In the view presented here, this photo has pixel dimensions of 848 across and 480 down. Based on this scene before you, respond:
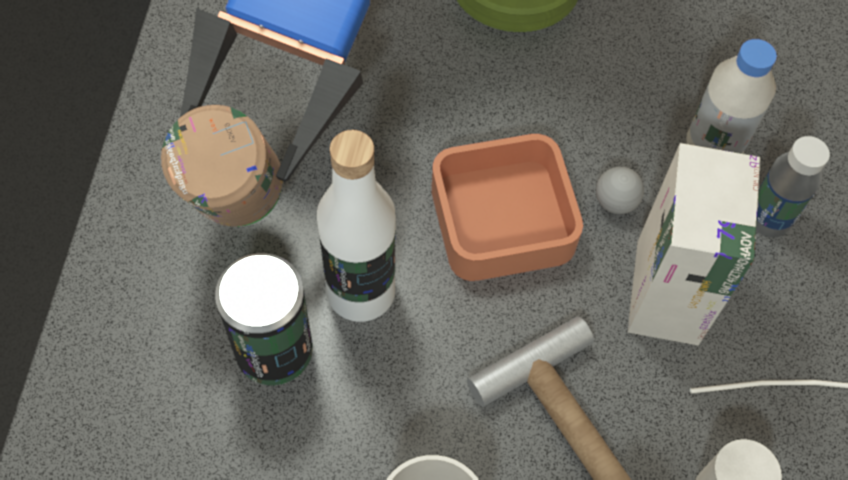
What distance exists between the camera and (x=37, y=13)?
2.19 m

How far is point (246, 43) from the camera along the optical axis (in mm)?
1075

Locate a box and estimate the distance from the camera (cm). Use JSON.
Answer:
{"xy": [695, 243], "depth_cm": 79.6}

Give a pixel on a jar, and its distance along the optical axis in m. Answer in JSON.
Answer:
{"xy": [222, 165], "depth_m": 0.803}

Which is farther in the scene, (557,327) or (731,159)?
(557,327)

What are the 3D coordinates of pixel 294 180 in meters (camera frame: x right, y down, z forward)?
(-0.119, -0.055, 1.004)

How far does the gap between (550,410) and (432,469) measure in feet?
0.42

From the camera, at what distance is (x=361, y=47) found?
1.08m

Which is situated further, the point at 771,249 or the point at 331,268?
the point at 771,249

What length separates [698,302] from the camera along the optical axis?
0.87 metres

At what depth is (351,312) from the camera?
92.5 centimetres

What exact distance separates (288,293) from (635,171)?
37.5 centimetres

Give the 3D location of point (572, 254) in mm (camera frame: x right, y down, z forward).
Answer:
(132, 13, 965)

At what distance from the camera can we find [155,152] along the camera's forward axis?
1014 millimetres

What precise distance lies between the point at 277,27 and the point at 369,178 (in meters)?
0.17

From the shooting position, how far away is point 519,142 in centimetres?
98.2

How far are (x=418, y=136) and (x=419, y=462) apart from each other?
35.4 centimetres

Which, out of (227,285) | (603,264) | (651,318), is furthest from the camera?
(603,264)

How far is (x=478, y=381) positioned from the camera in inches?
35.03
